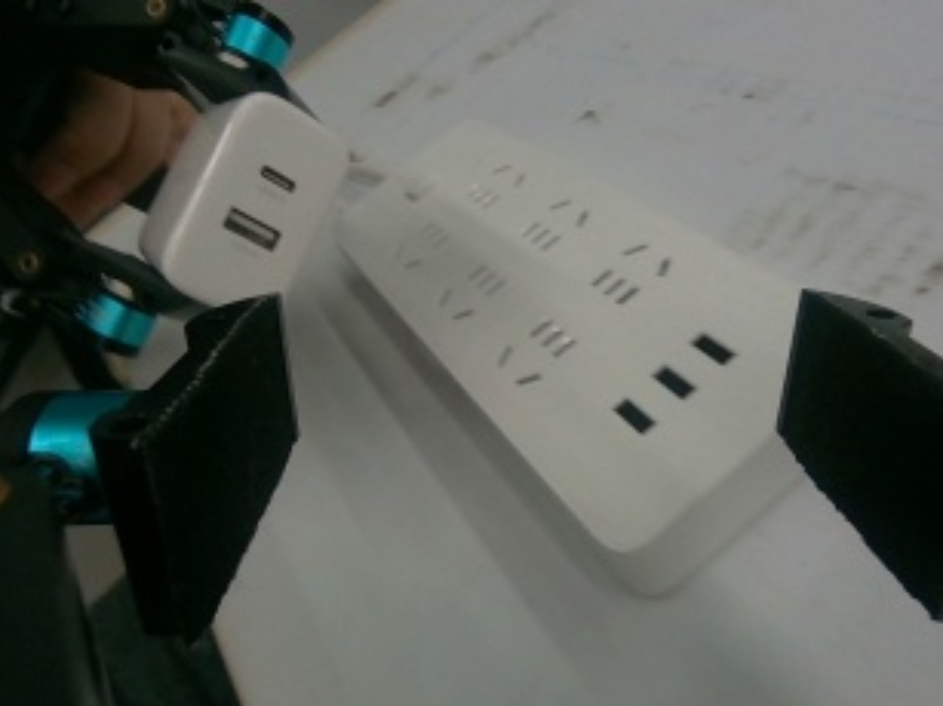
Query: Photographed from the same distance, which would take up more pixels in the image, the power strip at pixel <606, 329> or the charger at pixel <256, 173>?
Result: the power strip
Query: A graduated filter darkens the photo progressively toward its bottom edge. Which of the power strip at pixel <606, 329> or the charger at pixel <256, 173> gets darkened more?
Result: the power strip
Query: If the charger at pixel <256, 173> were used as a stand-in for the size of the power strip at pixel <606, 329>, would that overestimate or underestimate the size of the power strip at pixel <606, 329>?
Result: underestimate
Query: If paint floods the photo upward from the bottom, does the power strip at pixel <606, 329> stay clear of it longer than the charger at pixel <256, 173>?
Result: no
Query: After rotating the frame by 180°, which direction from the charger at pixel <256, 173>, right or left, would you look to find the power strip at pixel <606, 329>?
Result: left
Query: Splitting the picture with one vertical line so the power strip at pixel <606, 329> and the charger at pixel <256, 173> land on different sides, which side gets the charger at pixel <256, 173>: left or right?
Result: left
